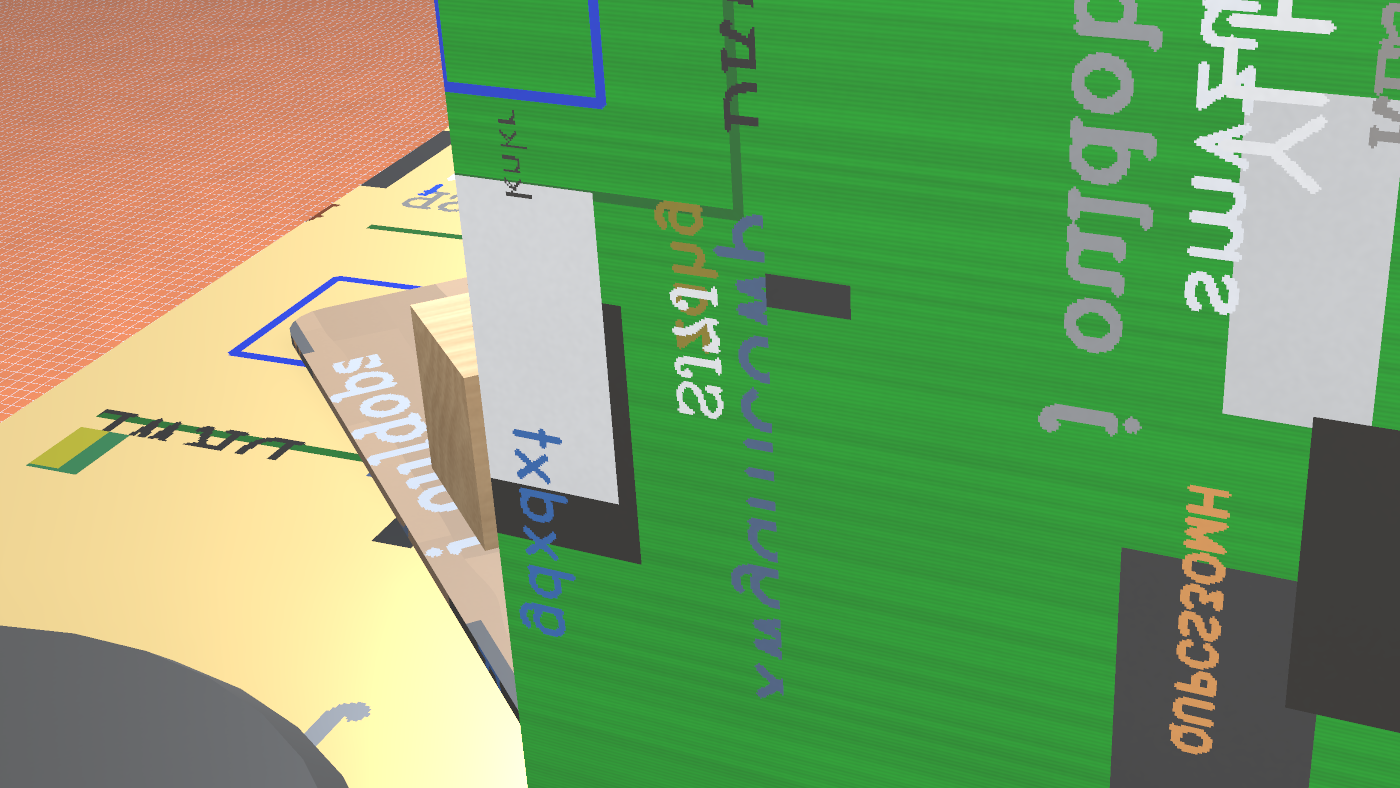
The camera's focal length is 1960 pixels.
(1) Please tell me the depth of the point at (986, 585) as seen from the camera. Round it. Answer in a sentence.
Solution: Its depth is about 17 centimeters.
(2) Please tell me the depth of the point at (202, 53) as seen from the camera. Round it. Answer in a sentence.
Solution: It's about 278 centimeters away.
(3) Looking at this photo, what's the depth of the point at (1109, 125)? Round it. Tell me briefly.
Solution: Depth: 15 centimeters.
